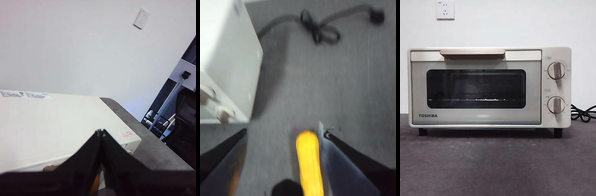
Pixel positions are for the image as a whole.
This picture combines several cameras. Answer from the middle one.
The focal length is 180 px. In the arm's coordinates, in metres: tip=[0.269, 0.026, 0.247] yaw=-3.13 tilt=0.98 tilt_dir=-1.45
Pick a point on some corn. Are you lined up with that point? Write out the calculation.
Corn: at (309, 162)
Where the gripper would land if lowered straight down: (303, 183)
Gap right in the image ≈ 0.012 m
Gap up in the image ≈ 0.033 m
Image right, in the arm's axes = (cos(yaw), sin(yaw)) = (cos(-3.13), sin(-3.13)) = (-1.000, -0.012)
Image up, in the arm's axes = (-sin(yaw), cos(yaw)) = (0.012, -1.000)
Move = gap right · image right + gap up · image up = 0.012 · (-1.000, -0.012) + 0.033 · (0.012, -1.000) = (-0.012, -0.033) m
Target = tip + move = (0.269, 0.026) + (-0.012, -0.033) = (0.257, -0.007) m
Length of the move = √((-0.012)² + (-0.033)²) = 0.035 m
Lined up (within 0.02 m)? 0.035 ≥ 0.02, so no
